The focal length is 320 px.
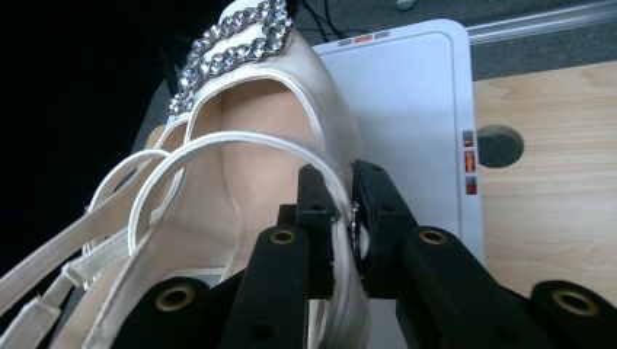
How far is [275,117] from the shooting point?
18.0 centimetres

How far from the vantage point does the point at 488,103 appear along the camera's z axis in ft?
1.136

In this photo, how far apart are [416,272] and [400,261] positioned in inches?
0.43

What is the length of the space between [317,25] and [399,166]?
142.8 centimetres

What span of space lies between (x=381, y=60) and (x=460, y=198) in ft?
0.355

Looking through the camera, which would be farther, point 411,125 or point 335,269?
point 411,125

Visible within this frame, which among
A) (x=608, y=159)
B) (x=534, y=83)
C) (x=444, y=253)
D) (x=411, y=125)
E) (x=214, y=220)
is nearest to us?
(x=444, y=253)

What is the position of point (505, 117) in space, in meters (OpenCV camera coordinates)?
(0.209, -0.060, 0.333)

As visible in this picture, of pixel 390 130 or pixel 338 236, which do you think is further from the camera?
pixel 390 130

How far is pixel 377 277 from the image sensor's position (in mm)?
79

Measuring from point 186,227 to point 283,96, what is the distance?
88mm

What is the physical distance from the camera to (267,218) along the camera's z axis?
0.168m

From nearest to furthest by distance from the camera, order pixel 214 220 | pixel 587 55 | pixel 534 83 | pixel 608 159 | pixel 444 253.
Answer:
pixel 444 253, pixel 214 220, pixel 608 159, pixel 534 83, pixel 587 55

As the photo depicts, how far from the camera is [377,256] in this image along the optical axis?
0.255ft

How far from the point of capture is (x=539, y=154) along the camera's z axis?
304mm

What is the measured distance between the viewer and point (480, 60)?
3.489 feet

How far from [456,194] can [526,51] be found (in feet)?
3.715

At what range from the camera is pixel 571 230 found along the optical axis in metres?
0.270

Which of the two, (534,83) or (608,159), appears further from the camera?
(534,83)

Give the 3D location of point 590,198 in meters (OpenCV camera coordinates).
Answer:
(0.246, 0.021, 0.274)

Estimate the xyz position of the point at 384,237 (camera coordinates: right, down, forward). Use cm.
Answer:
(1.9, 1.5, 7.7)

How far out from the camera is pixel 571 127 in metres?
0.302

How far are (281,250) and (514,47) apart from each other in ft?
4.145
